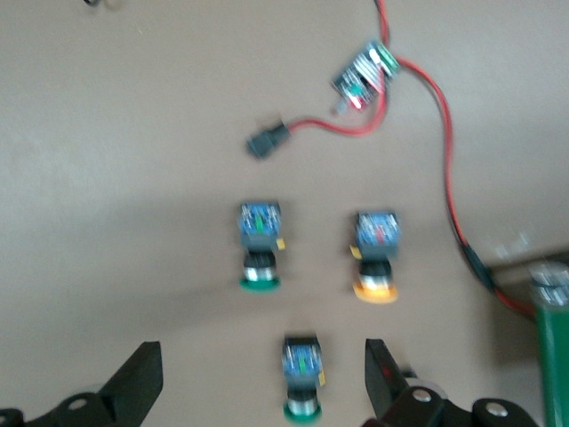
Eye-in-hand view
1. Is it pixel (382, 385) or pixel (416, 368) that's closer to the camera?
pixel (382, 385)
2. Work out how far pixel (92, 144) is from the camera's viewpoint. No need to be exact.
about 31 centimetres
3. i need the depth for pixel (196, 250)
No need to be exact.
about 33 centimetres
